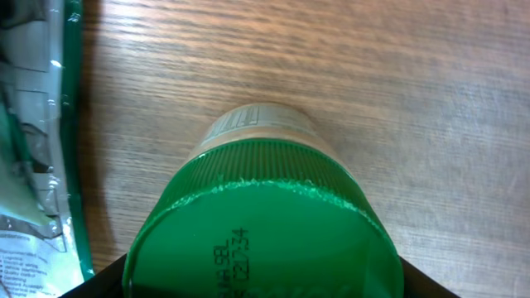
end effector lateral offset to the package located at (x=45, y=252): 12.2 cm to the left.
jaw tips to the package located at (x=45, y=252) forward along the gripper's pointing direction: 3.8 cm.
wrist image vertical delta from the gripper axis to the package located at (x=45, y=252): 4.4 cm down.
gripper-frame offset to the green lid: 0.1 cm to the right, then 2.9 cm up, then 2.4 cm back.
